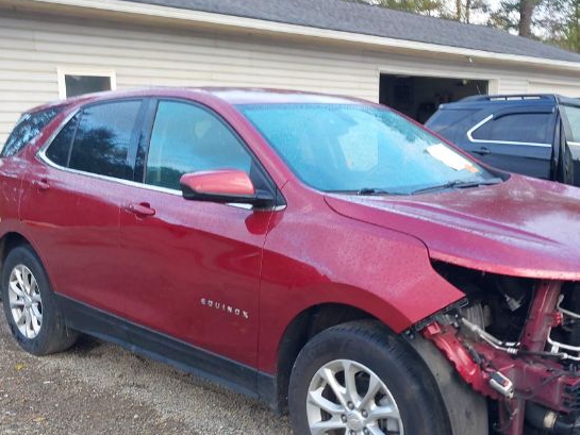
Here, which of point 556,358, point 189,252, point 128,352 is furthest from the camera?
point 128,352

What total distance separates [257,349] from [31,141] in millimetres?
2620

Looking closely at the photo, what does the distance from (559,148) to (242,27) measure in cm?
588

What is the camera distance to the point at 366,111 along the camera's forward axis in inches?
170

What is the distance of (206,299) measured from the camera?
3.60 meters

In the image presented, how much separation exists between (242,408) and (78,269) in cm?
132

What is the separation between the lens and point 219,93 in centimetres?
403

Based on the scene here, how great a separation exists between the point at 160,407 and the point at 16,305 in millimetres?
1660

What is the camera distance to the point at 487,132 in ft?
26.4

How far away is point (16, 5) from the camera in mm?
9680

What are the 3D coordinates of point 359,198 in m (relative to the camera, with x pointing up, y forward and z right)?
(0.08, 3.25, 0.31)

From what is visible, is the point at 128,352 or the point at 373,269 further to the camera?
the point at 128,352

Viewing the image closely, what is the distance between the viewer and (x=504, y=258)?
2.65 metres

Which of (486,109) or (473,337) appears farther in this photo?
(486,109)

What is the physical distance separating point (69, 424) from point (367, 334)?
6.47 feet

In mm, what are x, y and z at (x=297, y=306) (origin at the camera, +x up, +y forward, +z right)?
(-390, 3161, 33)

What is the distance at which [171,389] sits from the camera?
4.47 m

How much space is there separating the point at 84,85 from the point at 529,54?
34.9ft

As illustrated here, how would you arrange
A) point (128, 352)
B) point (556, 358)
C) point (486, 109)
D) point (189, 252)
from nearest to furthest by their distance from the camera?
point (556, 358) < point (189, 252) < point (128, 352) < point (486, 109)

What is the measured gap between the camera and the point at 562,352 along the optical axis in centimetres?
280

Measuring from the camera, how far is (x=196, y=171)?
375 cm

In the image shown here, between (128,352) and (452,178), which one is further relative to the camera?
(128,352)

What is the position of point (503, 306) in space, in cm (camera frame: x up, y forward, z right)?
(-37, 296, 89)
